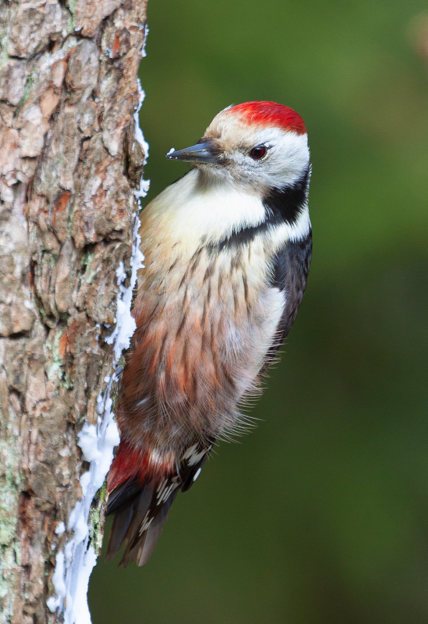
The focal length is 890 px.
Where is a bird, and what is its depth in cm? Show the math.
Pixel: (208, 310)
Endpoints: (124, 566), (274, 104)
Size in the image = √((274 − 124)² + (566 − 104)²) = 486 px
Real size ≈ 18.5 cm
Distance from the camera = focal length × real size / size in the image = 890 × 18.5 / 486 = 33.9 cm
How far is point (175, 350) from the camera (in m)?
0.324
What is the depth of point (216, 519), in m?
0.464
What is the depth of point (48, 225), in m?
0.256
